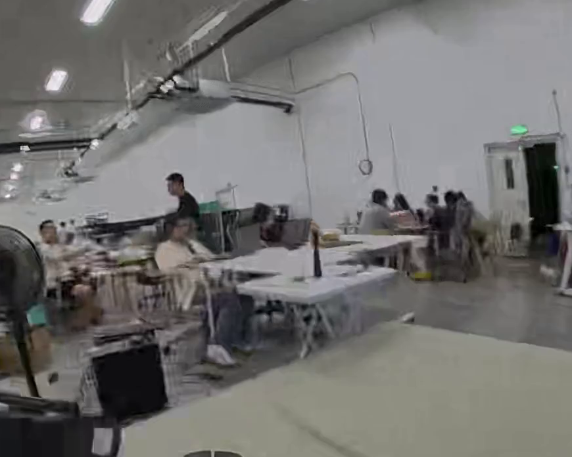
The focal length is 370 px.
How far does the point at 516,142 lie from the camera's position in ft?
19.746

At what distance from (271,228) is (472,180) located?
16.738 feet

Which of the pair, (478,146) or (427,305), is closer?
(427,305)

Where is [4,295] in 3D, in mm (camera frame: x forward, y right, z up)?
(1006, -946, -198)

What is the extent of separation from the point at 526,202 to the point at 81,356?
7189 mm

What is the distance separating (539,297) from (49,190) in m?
10.700

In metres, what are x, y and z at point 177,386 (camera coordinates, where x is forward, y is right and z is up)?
(2.155, -0.671, -1.003)

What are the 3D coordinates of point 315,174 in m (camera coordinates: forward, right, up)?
(9.361, 0.746, 1.337)

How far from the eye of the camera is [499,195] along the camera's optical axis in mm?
6374

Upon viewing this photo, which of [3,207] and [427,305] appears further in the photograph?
[3,207]

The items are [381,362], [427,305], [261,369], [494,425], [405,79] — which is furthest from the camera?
[405,79]

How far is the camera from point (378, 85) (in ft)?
25.833

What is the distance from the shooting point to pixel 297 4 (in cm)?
705.2

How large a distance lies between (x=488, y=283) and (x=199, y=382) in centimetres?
397.2

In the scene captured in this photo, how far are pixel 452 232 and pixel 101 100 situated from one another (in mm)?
9390

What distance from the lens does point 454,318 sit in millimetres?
3287

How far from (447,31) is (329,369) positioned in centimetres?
762.7

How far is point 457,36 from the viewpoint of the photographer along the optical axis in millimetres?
6438

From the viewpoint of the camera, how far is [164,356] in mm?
2678

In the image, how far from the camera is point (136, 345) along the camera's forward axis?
1.783 m

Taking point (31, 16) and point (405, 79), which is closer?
point (31, 16)

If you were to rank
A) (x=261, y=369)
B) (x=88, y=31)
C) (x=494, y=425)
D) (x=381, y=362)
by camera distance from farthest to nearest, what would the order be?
(x=88, y=31)
(x=261, y=369)
(x=381, y=362)
(x=494, y=425)

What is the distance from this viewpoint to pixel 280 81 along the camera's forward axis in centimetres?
974.5
